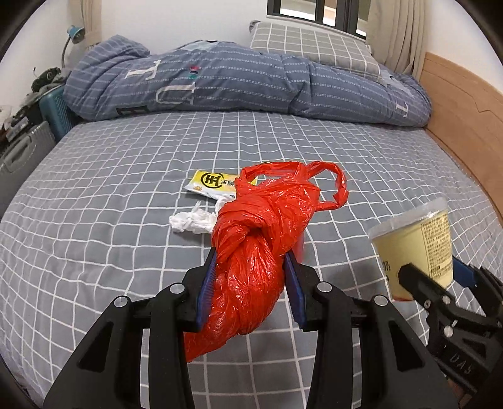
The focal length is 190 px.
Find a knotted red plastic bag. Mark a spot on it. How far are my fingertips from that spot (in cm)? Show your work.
Where the fingertips would meet: at (249, 257), depth ≈ 13.1 cm
Knotted red plastic bag: at (259, 226), depth ≈ 10.2 cm
Ahead = object depth − fingertip depth = 10.2 − 13.1 = -2.9 cm
Right of the fingertips ≈ 0.5 cm
Down from the fingertips ≈ -2.4 cm
Distance = √(ahead² + right² + down²) = √((-2.9)² + 0.5² + (-2.4)²) = 3.8 cm
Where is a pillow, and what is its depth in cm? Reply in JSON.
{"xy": [346, 53], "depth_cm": 57.7}
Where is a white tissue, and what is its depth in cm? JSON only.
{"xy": [198, 220], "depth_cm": 22.6}
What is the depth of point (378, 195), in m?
0.342
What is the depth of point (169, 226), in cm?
25.9
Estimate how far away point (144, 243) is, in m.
0.237
